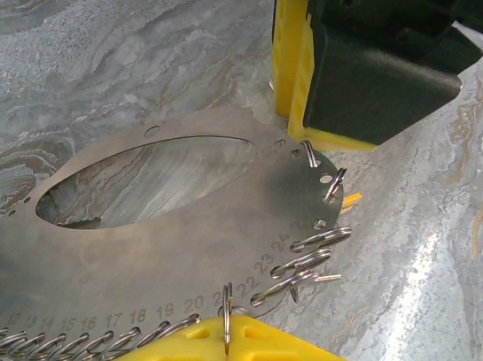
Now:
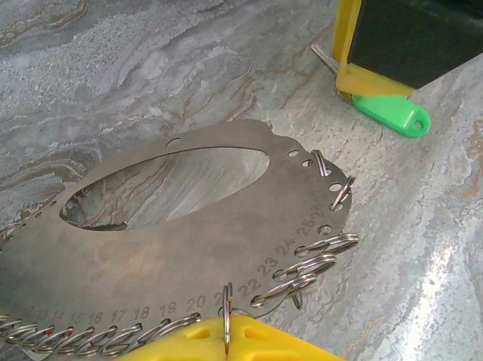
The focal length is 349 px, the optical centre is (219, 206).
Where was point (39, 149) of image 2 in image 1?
[8, 139]
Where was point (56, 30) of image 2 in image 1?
[25, 13]
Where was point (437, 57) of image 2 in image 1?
moved
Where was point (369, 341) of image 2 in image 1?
[352, 332]
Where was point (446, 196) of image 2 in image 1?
[429, 183]
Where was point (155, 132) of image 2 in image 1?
[131, 120]
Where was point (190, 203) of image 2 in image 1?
[167, 194]
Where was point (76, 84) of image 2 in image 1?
[47, 70]
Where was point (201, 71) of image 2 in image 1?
[179, 56]
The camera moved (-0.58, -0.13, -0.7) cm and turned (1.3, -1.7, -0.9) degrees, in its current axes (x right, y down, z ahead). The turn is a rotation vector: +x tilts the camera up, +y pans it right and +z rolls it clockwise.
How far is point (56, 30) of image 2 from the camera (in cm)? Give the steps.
Match in image 1: (25, 13)
Lens distortion: small
Corrected for the turn = (25, 13) rotated by (-1.3, 1.7, 0.9) degrees = (43, 23)
Parallax in x = 43 − 56 = -13 px
Pixels from centre = 43 − 219 = -176 px
Depth = (focal length × move right − pixels from centre × move ahead) / parallax = (349 × (-0.58) − (-176) × (-0.7)) / (-13) = (-202.42 − 123.2) / (-13) = -325.62 / (-13) = 25.0 cm
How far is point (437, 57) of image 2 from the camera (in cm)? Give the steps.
Match in image 1: it moved, so can't triangulate
Depth ≈ 14.5 cm
